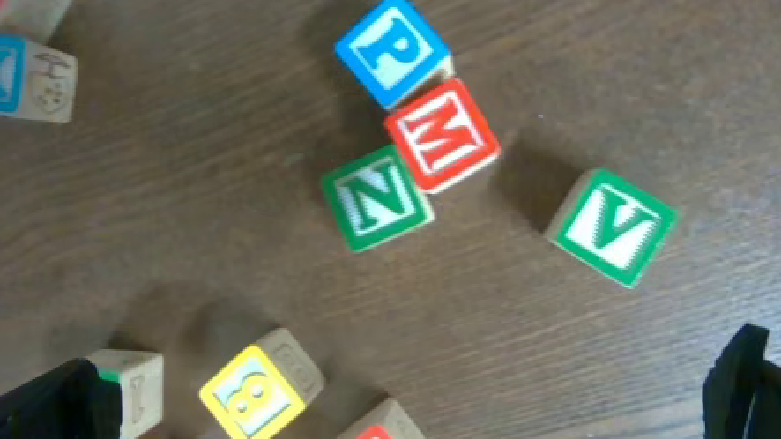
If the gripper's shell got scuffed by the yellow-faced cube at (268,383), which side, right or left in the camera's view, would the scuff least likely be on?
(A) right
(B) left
(A) right
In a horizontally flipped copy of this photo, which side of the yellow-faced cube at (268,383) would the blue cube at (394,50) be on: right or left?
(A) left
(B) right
(A) left
